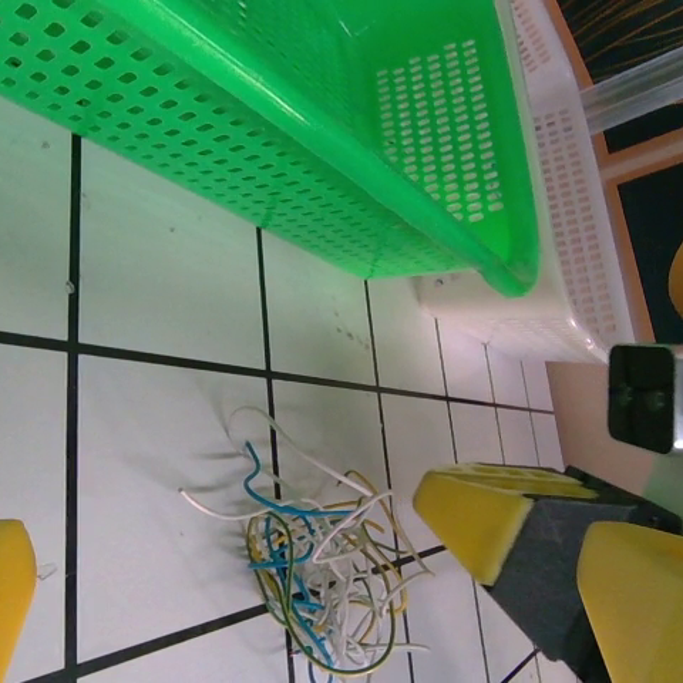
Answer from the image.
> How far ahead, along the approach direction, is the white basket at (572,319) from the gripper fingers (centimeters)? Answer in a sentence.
Along the tool axis, the white basket at (572,319) sits beyond the tool tip by 23.1 cm.
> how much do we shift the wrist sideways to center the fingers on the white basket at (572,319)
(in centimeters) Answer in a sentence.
Measured sideways from the fingers, the position of the white basket at (572,319) is 15.8 cm right.
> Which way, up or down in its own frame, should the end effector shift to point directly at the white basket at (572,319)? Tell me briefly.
Go down.
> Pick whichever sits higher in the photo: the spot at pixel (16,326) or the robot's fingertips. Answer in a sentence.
In the photo, the spot at pixel (16,326) appears higher than the robot's fingertips.
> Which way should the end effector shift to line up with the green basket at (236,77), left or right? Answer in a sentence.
To bring the tool in line with the green basket at (236,77), nudge it left.
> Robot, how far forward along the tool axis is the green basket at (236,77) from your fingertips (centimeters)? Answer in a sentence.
The gripper's remaining advance to be level with the green basket at (236,77) is 8.2 cm.
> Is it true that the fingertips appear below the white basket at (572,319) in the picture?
Yes.
